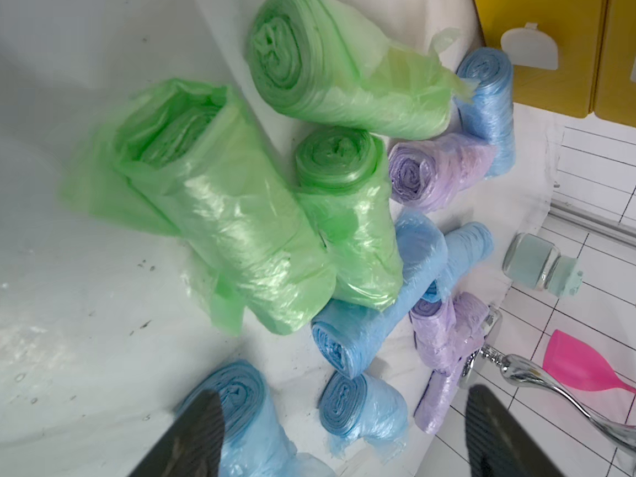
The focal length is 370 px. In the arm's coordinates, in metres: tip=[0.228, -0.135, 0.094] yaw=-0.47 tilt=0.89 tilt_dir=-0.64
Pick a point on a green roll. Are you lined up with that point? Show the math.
Green roll: pixel (330, 70)
Spot straight below the gripper: (200, 282)
Gap right in the picture ≈ 0.050 m
Gap up in the picture ≈ 0.058 m
Picture right, in the arm's axes = (cos(yaw), sin(yaw)) = (cos(-0.47), sin(-0.47)) = (0.892, -0.453)
Picture up, in the arm's axes = (-sin(yaw), cos(yaw)) = (0.453, 0.892)
Move = gap right × picture right + gap up × picture up = 0.050 × (0.892, -0.453) + 0.058 × (0.453, 0.892) = (0.071, 0.029) m
Goal = tip + move = (0.228, -0.135) + (0.071, 0.029) = (0.299, -0.106) m
Distance to move = √(0.071² + 0.029²) = 0.077 m
Lined up (within 0.02 m)? 0.077 ≥ 0.02, so no
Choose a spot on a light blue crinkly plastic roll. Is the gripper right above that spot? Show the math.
Light blue crinkly plastic roll: pixel (359, 406)
Spot straight below the gripper: (200, 282)
Gap right in the picture ≈ 0.073 m
Gap up in the picture ≈ -0.165 m
Picture right, in the arm's axes = (cos(yaw), sin(yaw)) = (cos(-0.47), sin(-0.47)) = (0.892, -0.453)
Picture up, in the arm's axes = (-sin(yaw), cos(yaw)) = (0.453, 0.892)
Move = gap right × picture right + gap up × picture up = 0.073 × (0.892, -0.453) + (-0.165) × (0.453, 0.892) = (-0.010, -0.180) m
Goal = tip + move = (0.228, -0.135) + (-0.010, -0.180) = (0.218, -0.315) m
Distance to move = √((-0.010)² + (-0.180)²) = 0.180 m
Lined up (within 0.02 m)? 0.180 ≥ 0.02, so no
